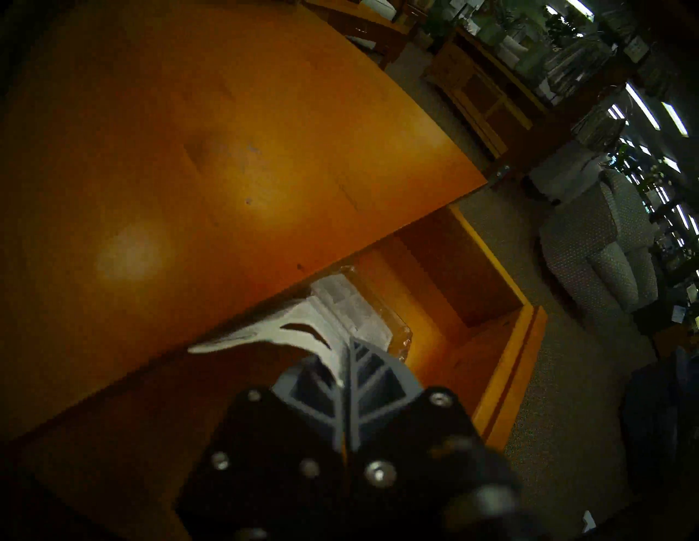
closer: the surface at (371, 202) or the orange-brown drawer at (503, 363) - The surface at (371, 202).
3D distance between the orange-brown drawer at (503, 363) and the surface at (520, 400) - 0.031 m.
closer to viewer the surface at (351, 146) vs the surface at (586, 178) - The surface at (351, 146).
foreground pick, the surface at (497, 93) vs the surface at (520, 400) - The surface at (520, 400).
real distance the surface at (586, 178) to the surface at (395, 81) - 1.952 m.
